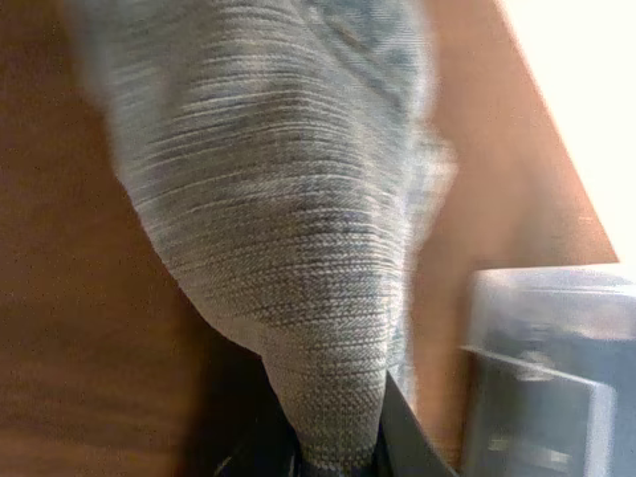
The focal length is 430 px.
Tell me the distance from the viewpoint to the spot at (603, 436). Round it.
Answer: 0.25 m
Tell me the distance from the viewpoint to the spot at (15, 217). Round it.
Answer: 0.14 m
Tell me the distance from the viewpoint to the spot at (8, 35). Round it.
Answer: 0.14 m
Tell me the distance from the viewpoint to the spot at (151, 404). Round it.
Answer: 0.17 m
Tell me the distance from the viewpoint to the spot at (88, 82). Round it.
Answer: 0.15 m
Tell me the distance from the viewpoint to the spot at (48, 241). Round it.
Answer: 0.15 m
